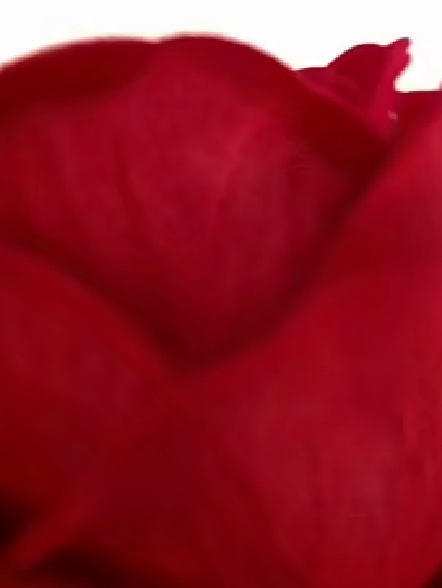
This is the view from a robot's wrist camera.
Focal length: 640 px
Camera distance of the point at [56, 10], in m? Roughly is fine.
~0.10 m
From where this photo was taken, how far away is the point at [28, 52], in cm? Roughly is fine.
~10 cm
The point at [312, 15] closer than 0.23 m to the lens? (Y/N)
Y
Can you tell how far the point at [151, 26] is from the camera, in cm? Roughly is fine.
~10 cm
